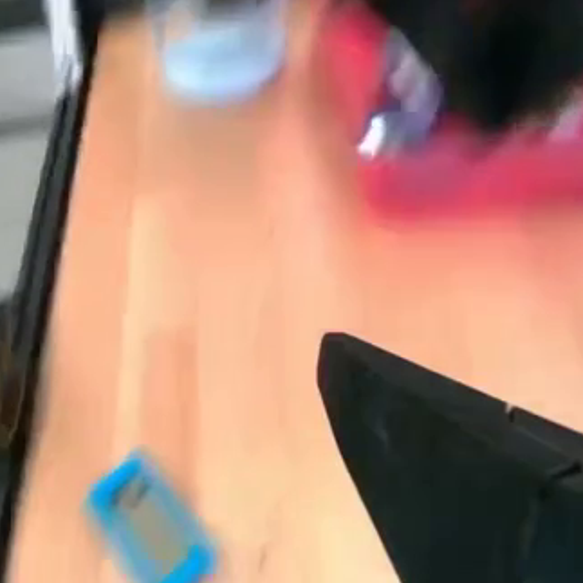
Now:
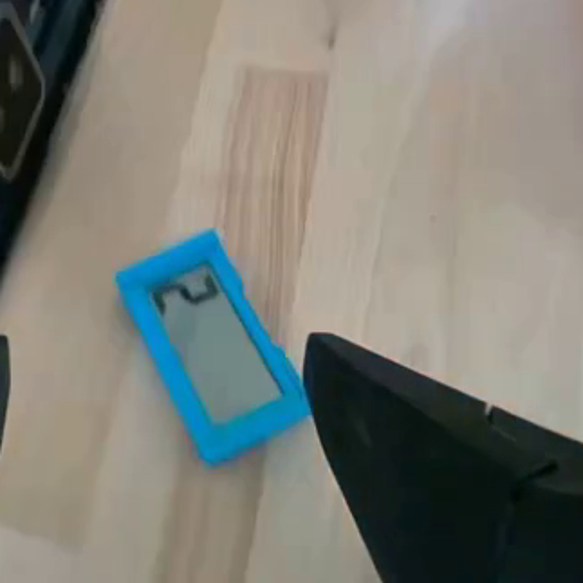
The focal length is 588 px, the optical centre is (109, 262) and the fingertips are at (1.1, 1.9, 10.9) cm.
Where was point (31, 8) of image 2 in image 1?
[6, 326]
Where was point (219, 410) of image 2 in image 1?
[163, 566]
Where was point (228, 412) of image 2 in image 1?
[169, 565]
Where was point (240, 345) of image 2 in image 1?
[168, 521]
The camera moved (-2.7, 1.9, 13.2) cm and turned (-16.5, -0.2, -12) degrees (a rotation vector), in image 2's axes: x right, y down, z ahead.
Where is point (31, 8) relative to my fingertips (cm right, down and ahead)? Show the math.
In image 1: (6, 326)
Lens distortion: small
With the camera's turn undone = (6, 326) rotated by (16.5, 0.2, 12) degrees = (13, 133)
Disparity in y = 133 - 8 = 125 px
Pixels from centre = 133 - 262 = -129 px
Depth = (focal length * move down - pixels from centre * move ahead) / disparity = (588 * 1.9 - (-129) * 13.2) / 125 = (1117.2 - (-1702.8)) / 125 = 2820 / 125 = 22.6 cm
Right of the camera = (x - centre x) * depth / focal length = (31 - 109) * 22.6 / 588 = -3.0 cm
Down from the camera = (y - centre y) * depth / focal length = (8 - 262) * 22.6 / 588 = -9.8 cm
Offset = (right, down, depth) - fingertips = (-3.0, -9.8, 22.6) - (1.1, 1.9, 10.9) = (-4.1, -11.7, 11.7) cm
Between the fingers? no
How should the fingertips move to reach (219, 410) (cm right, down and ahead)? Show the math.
In image 1: (163, 566)
Lens distortion: small
With the camera's turn undone = (163, 566) rotated by (16.5, 0.2, 12) degrees = (118, 380)
Disparity in x = 118 - 219 = -101 px
Pixels from centre = 118 - 109 = 9 px
Depth = (focal length * move right - pixels from centre * move ahead) / disparity = (588 * (-2.7) - 9 * 13.2) / (-101) = (-1587.6 - 118.8) / (-101) = -1706.4 / (-101) = 16.9 cm
Right of the camera = (x - centre x) * depth / focal length = (219 - 109) * 16.9 / 588 = 3.2 cm
Down from the camera = (y - centre y) * depth / focal length = (410 - 262) * 16.9 / 588 = 4.3 cm
Offset = (right, down, depth) - fingertips = (3.2, 4.3, 16.9) - (1.1, 1.9, 10.9) = (2.1, 2.4, 6.0) cm
Between the fingers? no
